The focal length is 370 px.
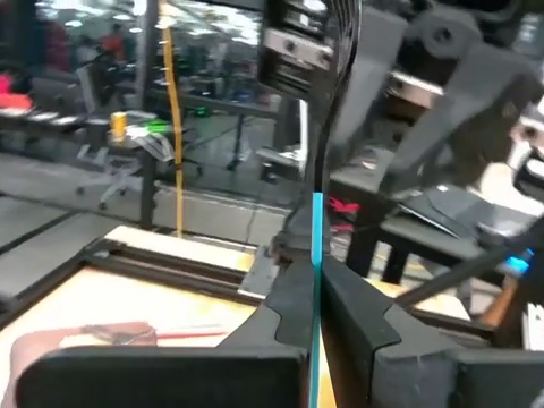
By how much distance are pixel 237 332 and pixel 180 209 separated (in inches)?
121.00

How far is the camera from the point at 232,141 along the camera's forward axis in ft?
12.002

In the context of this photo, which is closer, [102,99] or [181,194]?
[102,99]

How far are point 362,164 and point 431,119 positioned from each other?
39.66 inches

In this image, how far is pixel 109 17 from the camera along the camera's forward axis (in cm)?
336.4

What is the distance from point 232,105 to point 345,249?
282.3cm

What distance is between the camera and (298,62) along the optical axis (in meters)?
0.208

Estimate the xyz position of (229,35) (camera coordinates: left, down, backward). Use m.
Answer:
(0.393, -1.557, -3.407)

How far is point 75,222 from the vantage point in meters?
2.655

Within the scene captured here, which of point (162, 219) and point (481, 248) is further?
point (162, 219)

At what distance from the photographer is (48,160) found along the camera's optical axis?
359.4 cm

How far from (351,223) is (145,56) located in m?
3.026

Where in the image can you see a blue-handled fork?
[316, 245]

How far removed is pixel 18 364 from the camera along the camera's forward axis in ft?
1.202

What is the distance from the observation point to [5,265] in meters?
2.047

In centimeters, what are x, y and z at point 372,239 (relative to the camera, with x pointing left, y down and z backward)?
(-26.3, 9.4, -95.6)

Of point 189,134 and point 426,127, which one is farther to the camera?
point 189,134

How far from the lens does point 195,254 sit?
29.01 inches
